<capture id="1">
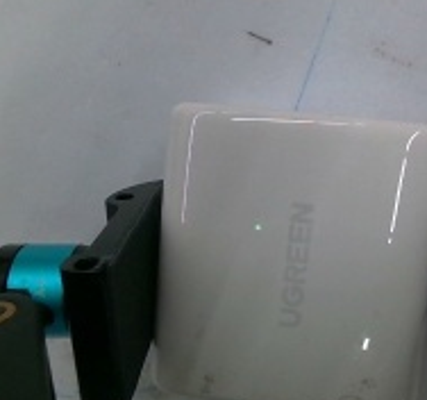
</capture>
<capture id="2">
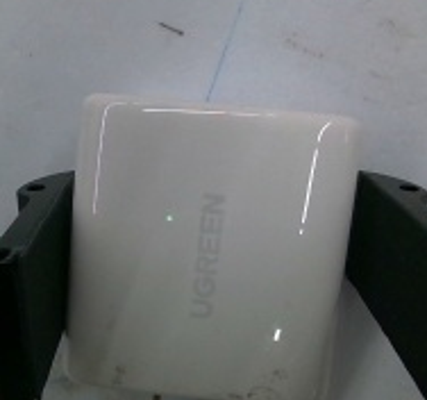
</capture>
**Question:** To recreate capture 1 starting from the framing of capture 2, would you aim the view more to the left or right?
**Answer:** Left.

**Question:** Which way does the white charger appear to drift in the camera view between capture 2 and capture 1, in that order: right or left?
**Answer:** Right.

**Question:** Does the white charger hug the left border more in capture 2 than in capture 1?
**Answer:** Yes.

